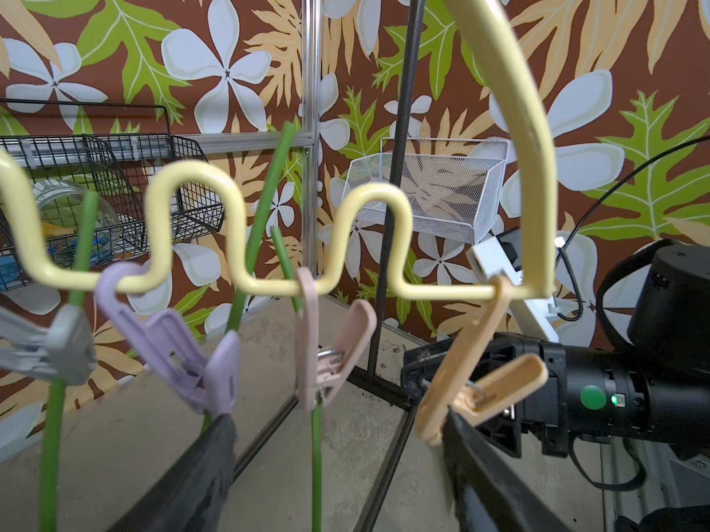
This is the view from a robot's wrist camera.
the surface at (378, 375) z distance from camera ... 23.7 inches
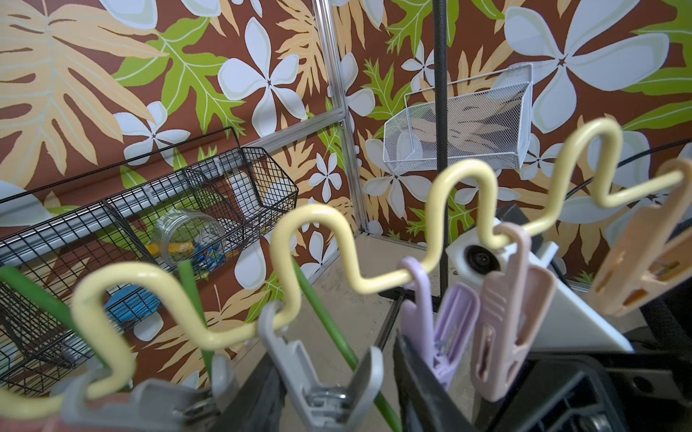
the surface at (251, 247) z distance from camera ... 22.6 inches
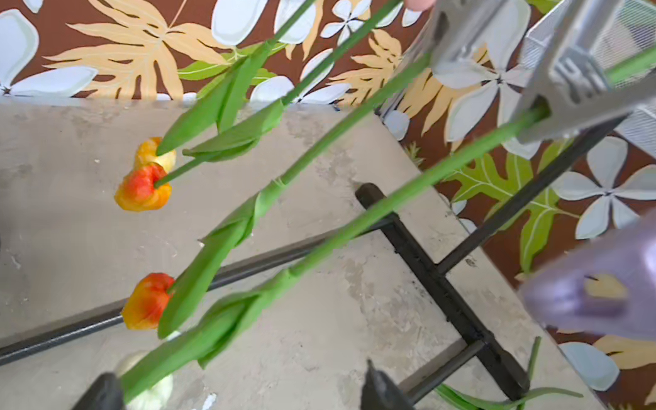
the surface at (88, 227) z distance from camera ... 16.7 inches
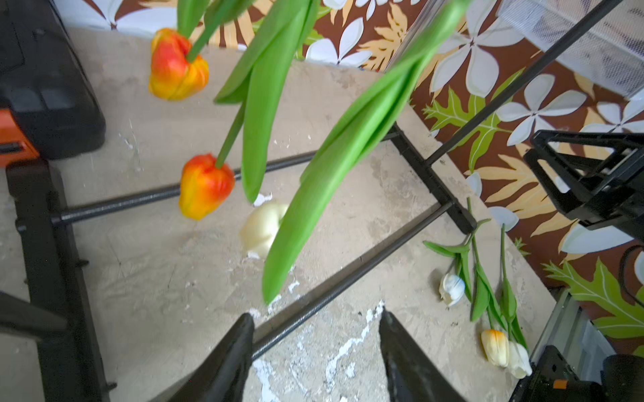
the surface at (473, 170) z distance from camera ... 25.4 inches
